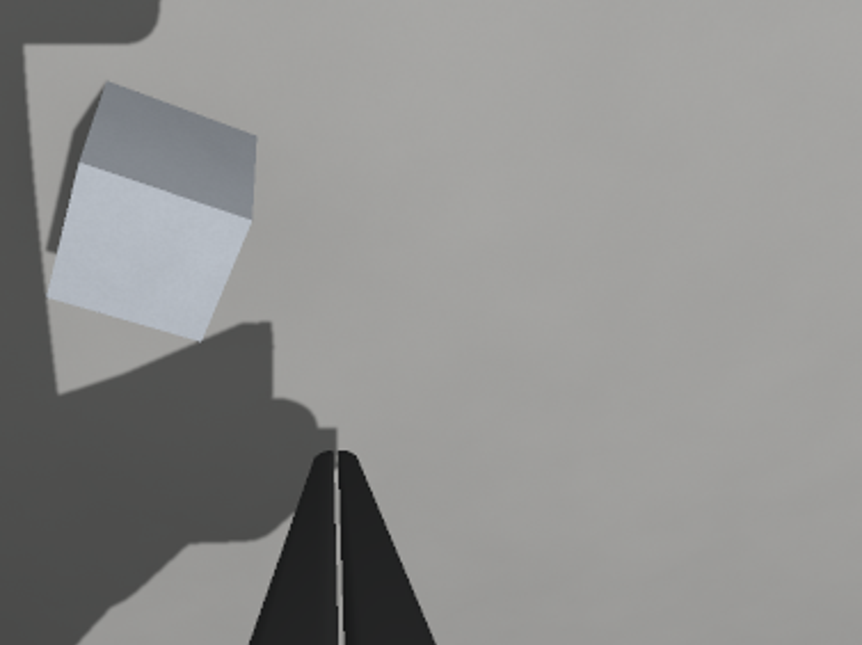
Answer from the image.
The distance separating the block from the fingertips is 5.4 cm.
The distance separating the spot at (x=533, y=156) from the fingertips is 8.0 cm.
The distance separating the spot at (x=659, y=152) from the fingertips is 9.7 cm.
